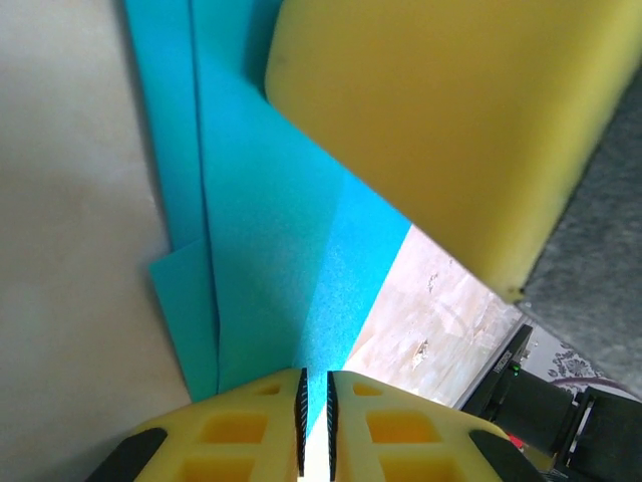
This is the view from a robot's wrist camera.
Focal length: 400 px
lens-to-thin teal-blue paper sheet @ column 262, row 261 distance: 72 millimetres.
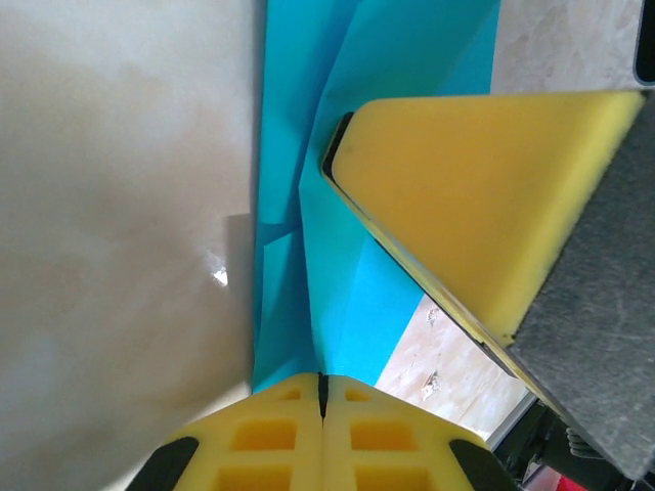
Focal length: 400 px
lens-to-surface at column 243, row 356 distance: 96 millimetres.
